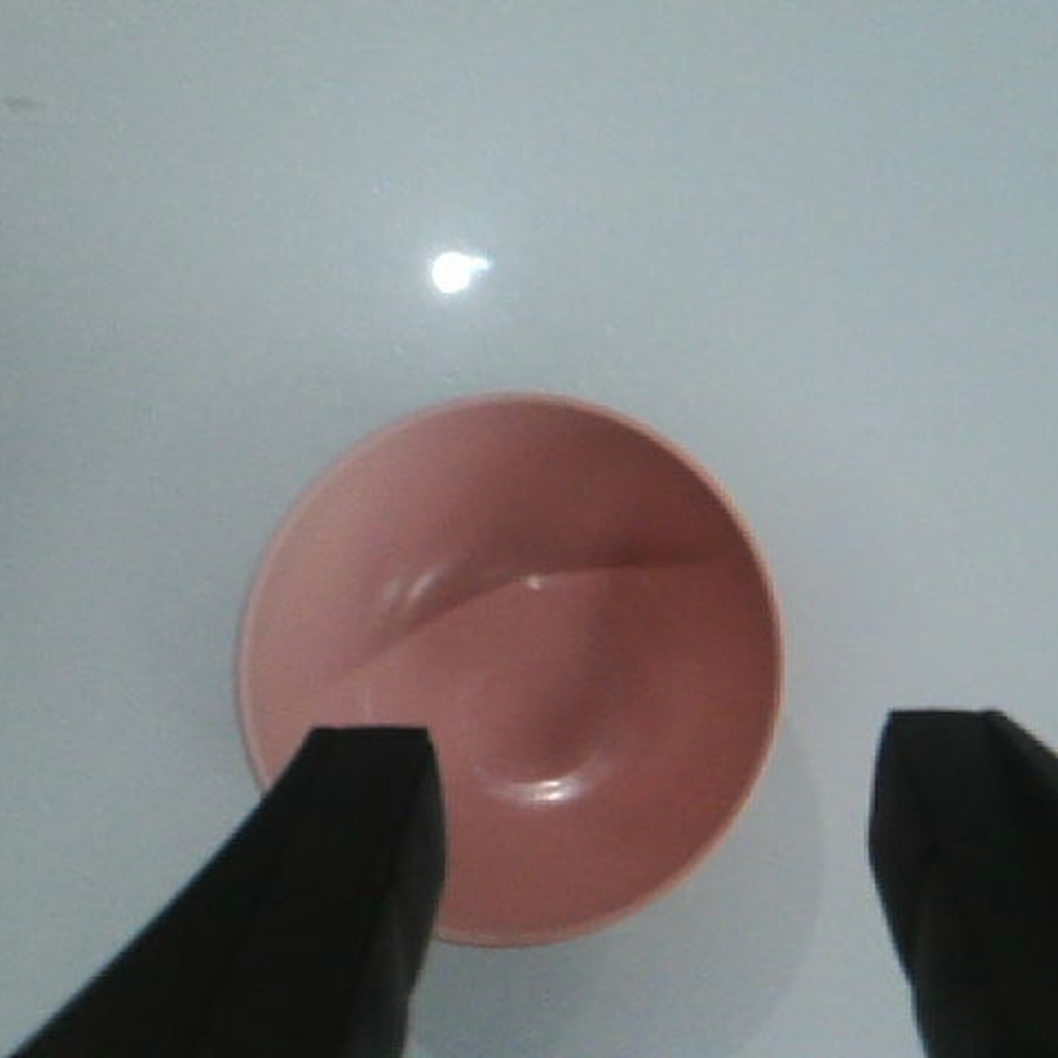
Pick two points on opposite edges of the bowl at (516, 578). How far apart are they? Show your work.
Actual size ≈ 13.7 cm
Opposite edges: (315, 484), (722, 831)
Size in the image = √((722 − 315)² + (831 − 484)²) = 535 px
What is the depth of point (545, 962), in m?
0.303
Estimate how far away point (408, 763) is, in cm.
10.2
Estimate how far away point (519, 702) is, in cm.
31.5
